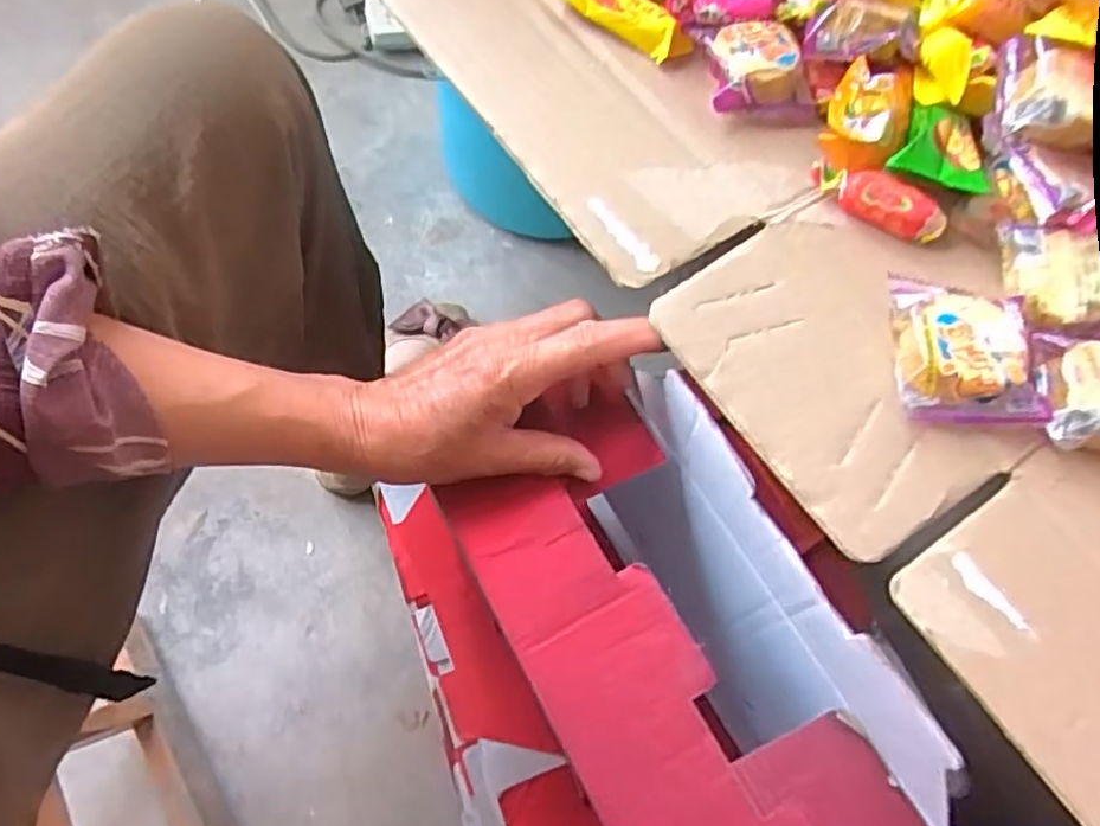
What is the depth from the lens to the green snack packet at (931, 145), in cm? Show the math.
Edges: (889, 157), (988, 189)
Physical size across the view ≈ 4.7 cm
Size in pixels = √((988 − 889)² + (189 − 157)²) = 104 px
Focal length ≈ 760 px
Distance = focal length × physical size / size in pixels = 760 × 4.7 / 104 = 34.3 cm
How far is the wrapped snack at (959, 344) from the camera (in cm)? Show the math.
Edges: (892, 353), (1032, 353)
Physical size across the view ≈ 5.7 cm
Size in pixels = 1032 − 892 = 140 px
Distance = focal length × physical size / size in pixels = 760 × 5.7 / 140 = 30.9 cm
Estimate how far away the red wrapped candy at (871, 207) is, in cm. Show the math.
Edges: (812, 168), (945, 230)
Physical size across the view ≈ 6.6 cm
Size in pixels = √((945 − 812)² + (230 − 168)²) = 147 px
Distance = focal length × physical size / size in pixels = 760 × 6.6 / 147 = 34.1 cm
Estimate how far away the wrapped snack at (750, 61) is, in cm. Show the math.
Edges: (710, 66), (804, 66)
Physical size across the view ≈ 4.6 cm
Size in pixels = 804 − 710 = 94 px
Distance = focal length × physical size / size in pixels = 760 × 4.6 / 94 = 37.2 cm
